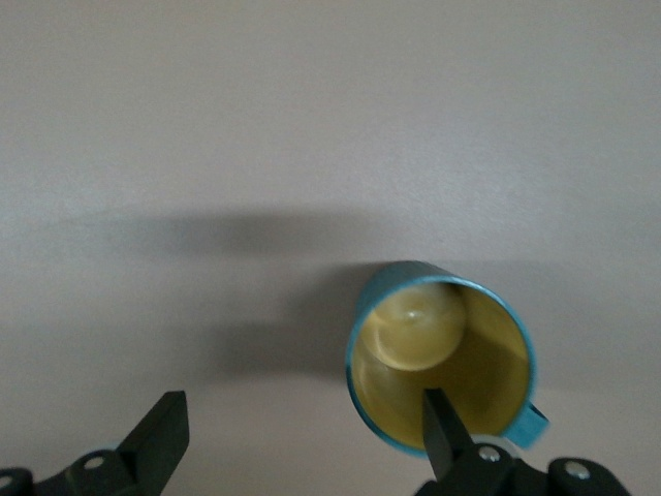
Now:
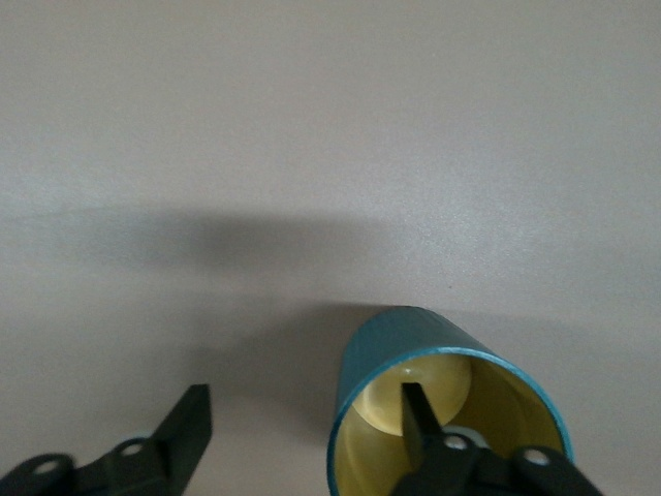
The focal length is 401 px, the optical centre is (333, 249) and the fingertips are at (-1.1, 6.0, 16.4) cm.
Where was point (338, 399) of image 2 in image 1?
[353, 345]
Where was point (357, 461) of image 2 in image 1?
[379, 394]
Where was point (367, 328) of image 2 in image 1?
[372, 282]
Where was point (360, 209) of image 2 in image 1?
[358, 182]
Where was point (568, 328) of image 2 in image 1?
[546, 266]
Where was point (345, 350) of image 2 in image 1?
[355, 302]
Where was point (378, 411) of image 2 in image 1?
[389, 351]
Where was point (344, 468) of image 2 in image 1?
[369, 402]
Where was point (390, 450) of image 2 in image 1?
[404, 381]
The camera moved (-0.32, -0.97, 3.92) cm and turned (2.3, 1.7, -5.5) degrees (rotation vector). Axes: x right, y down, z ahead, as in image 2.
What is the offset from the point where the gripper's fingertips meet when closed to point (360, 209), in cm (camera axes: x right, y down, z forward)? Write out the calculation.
Match in image 1: (358, 182)
Lens distortion: small
Without the rotation = (358, 182) rotated by (-2.3, -1.7, 5.5) degrees = (351, 201)
Shift in x = 351 - 360 = -9 px, too small to triangulate
Depth by eye ~ 22.4 cm
Right of the camera = (x - centre x) * depth / focal length = (360 - 333) * 22.4 / 401 = 1.5 cm
Down from the camera = (y - centre y) * depth / focal length = (209 - 249) * 22.4 / 401 = -2.2 cm
From the fingertips = (right, down, depth) - fingertips = (1.5, -2.2, 22.4) - (-1.1, 6.0, 16.4) = (2.6, -8.2, 6.0) cm
Would closing now pinch that exact spot? no
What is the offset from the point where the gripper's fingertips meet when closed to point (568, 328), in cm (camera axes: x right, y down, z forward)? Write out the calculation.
Match in image 1: (546, 266)
Lens distortion: small
Without the rotation = (546, 266) rotated by (-2.3, -1.7, 5.5) degrees = (528, 301)
Shift in x = 528 - 568 = -40 px
Pixels from centre = 528 - 333 = 195 px
Depth = (focal length * move right - pixels from centre * move ahead) / shift = (401 * (-0.32) - 195 * 3.92) / (-40) = (-128.32 - 764.4) / (-40) = -892.72 / (-40) = 22.3 cm
Right of the camera = (x - centre x) * depth / focal length = (568 - 333) * 22.3 / 401 = 13.1 cm
Down from the camera = (y - centre y) * depth / focal length = (328 - 249) * 22.3 / 401 = 4.4 cm
From the fingertips = (right, down, depth) - fingertips = (13.1, 4.4, 22.3) - (-1.1, 6.0, 16.4) = (14.2, -1.6, 5.9) cm
Would closing now pinch that exact spot? no
